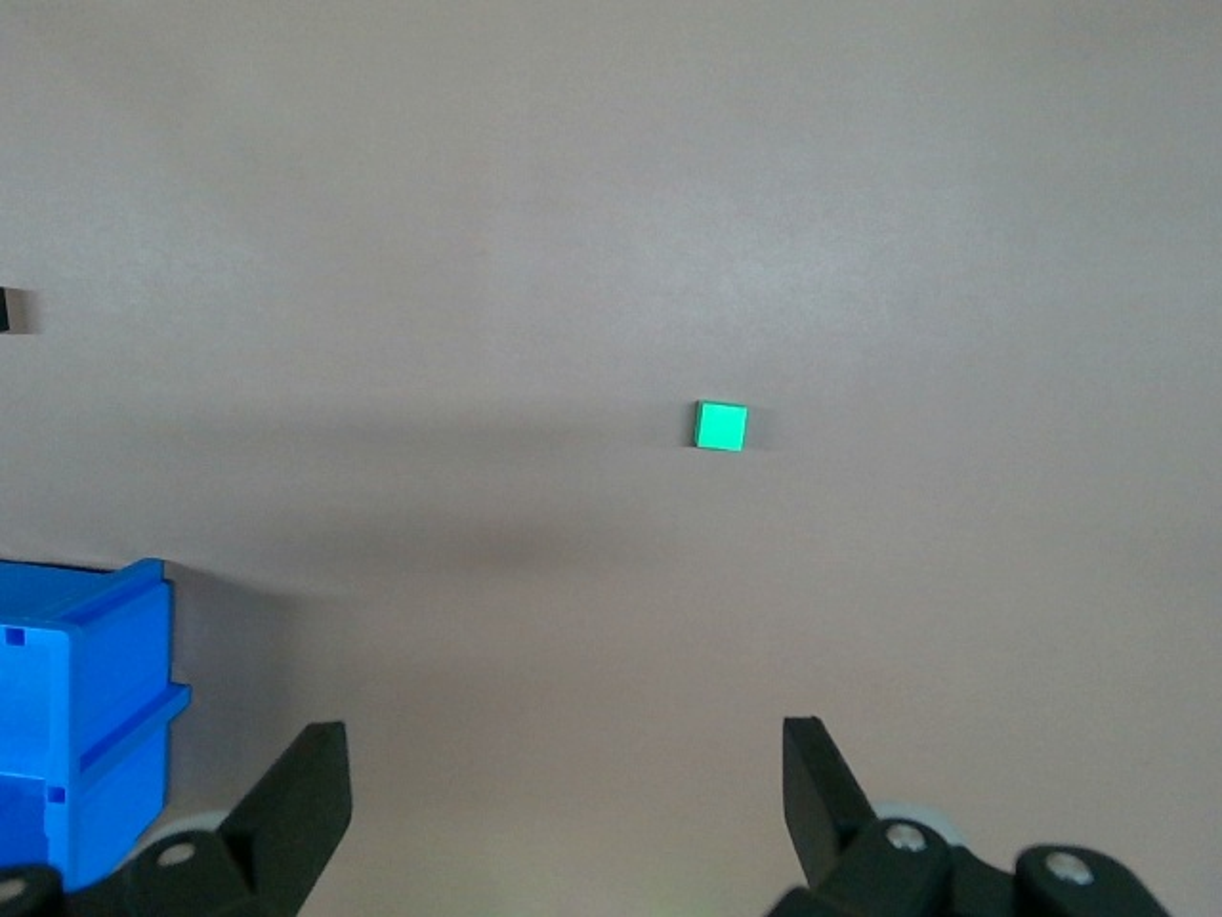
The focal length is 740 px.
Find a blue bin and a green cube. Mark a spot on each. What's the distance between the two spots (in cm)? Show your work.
Blue bin: at (90, 698), depth ~ 53.9 cm
Green cube: at (718, 421), depth ~ 58.6 cm
Gap in the image plane ~ 51.1 cm
Depth gap = 58.6 - 53.9 = 4.7 cm
Total distance = sqrt(gap in the image plane**2 + depth gap**2) = sqrt(51.1**2 + 4.7**2) = 51.3 cm
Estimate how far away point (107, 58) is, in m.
0.58
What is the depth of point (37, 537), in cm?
64.8
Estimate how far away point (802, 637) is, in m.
0.65
